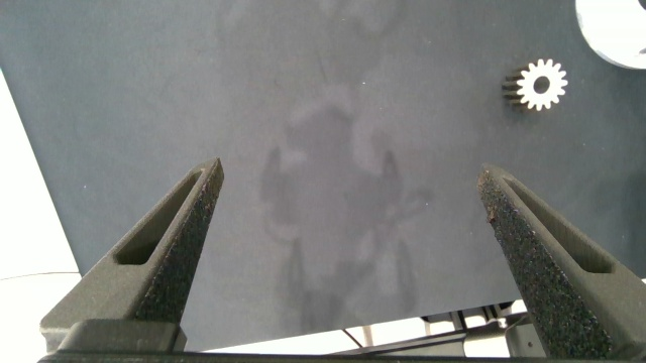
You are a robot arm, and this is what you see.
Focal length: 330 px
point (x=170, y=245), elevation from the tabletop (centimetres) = 23.9
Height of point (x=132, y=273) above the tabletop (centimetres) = 24.8
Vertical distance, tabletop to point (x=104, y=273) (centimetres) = 24.8
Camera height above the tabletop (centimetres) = 31.3
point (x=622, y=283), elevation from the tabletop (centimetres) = 24.7
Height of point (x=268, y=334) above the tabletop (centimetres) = 0.0
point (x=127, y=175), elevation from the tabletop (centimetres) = 0.0
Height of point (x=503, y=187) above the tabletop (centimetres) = 21.2
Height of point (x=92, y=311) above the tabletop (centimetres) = 25.7
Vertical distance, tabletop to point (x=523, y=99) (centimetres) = 2.6
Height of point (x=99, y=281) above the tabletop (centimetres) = 25.0
